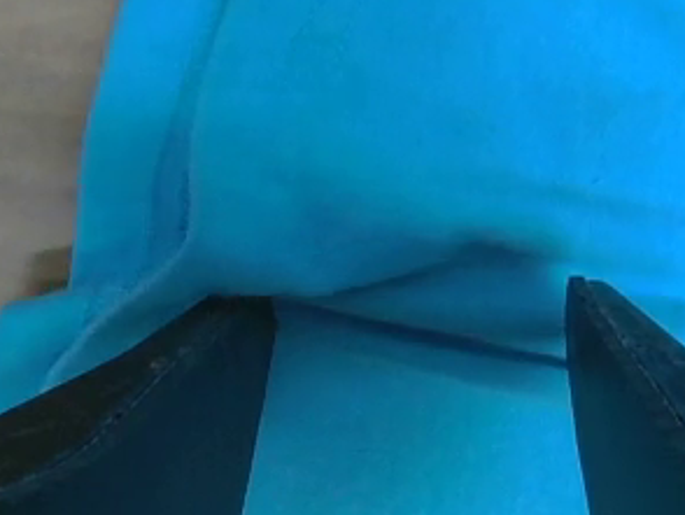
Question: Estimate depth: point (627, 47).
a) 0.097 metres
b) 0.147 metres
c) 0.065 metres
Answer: b

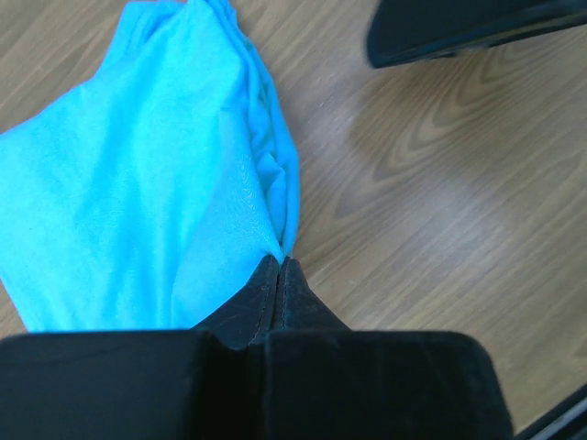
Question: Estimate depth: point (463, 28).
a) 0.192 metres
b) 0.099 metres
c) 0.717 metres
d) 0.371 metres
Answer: b

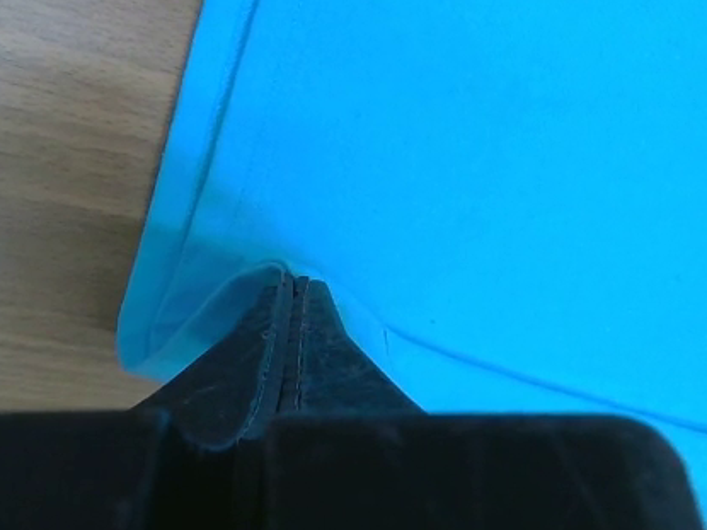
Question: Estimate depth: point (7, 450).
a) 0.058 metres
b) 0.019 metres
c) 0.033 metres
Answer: c

